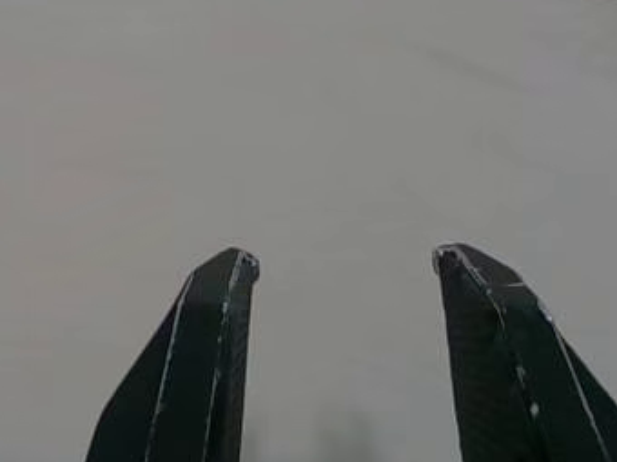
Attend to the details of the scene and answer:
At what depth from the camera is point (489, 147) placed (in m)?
0.33

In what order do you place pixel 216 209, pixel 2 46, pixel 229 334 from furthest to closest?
1. pixel 2 46
2. pixel 216 209
3. pixel 229 334

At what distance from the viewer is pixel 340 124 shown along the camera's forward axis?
1.106ft

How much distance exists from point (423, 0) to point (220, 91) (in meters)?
0.12

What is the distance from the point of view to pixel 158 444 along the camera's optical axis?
73 millimetres

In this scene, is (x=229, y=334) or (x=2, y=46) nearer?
(x=229, y=334)

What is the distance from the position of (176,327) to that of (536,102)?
29.2cm

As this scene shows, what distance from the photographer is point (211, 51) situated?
1.197 ft

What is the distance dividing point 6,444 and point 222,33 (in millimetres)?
212

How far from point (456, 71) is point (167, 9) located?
0.15 m

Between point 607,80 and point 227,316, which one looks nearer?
point 227,316

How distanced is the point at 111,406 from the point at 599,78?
12.94 inches

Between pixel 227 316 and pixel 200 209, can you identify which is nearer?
pixel 227 316

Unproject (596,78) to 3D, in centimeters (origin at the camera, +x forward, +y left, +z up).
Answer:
(35.1, -13.7, 7.3)

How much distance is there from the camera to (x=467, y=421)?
100mm

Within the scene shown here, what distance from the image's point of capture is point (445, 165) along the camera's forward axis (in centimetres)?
32.3

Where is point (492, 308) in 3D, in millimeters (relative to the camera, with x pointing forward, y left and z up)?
(90, -22, -9)

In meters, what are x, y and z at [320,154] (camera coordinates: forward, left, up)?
(0.328, -0.005, 0.034)

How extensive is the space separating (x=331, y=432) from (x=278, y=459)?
20 mm

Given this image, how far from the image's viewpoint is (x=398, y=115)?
340 mm

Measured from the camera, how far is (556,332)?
0.09m

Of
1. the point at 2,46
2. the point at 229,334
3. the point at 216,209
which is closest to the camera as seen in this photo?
the point at 229,334

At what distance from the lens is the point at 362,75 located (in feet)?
1.16
